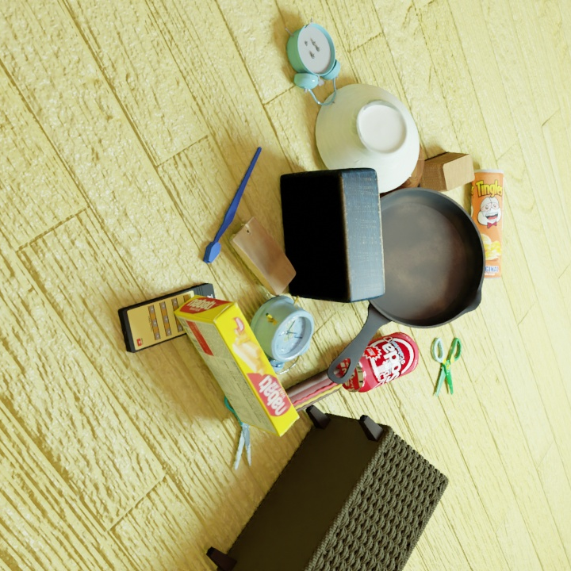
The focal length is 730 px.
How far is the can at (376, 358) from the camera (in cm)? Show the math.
Edges: (342, 384), (419, 350)
Physical size across the line of sight ≈ 13.9 cm
Size in pixels = √((419 − 342)² + (384 − 350)²) = 84 px
Depth = focal length × physical size ÷ size in pixels = 730 × 13.9 ÷ 84 = 120.8 cm
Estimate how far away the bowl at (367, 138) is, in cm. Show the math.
Edges: (378, 87), (378, 193)
Physical size across the line of sight ≈ 16.4 cm
Size in pixels = 193 − 87 = 106 px
Depth = focal length × physical size ÷ size in pixels = 730 × 16.4 ÷ 106 = 112.9 cm
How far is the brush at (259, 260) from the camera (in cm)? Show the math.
Edges: (237, 231), (287, 291)
Physical size across the line of sight ≈ 11.0 cm
Size in pixels = √((287 − 237)² + (291 − 231)²) = 78 px
Depth = focal length × physical size ÷ size in pixels = 730 × 11.0 ÷ 78 = 102.9 cm
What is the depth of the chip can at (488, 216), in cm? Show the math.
Edges: (486, 169), (486, 277)
Physical size across the line of sight ≈ 21.3 cm
Size in pixels = 277 − 169 = 108 px
Depth = focal length × physical size ÷ size in pixels = 730 × 21.3 ÷ 108 = 144.0 cm
